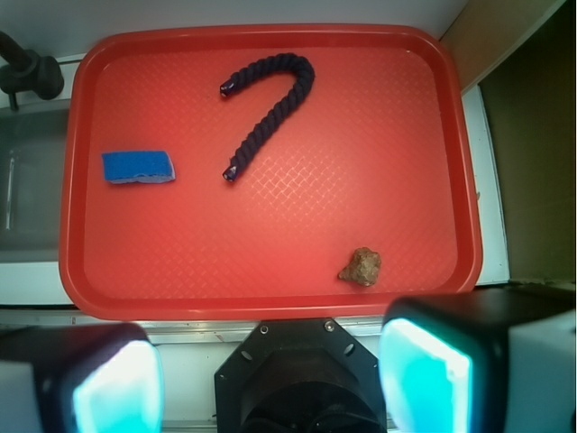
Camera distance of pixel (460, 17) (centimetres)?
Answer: That's 28.0 centimetres.
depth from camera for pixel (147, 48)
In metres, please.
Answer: Estimated at 0.306 metres.
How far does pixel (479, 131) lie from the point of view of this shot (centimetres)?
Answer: Somewhere near 30.6 centimetres.
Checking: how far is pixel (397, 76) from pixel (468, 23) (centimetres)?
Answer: Close to 8.4 centimetres.
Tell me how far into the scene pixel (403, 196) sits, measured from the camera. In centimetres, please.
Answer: I'd estimate 29.6 centimetres.
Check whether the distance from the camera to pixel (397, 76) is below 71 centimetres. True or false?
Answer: true
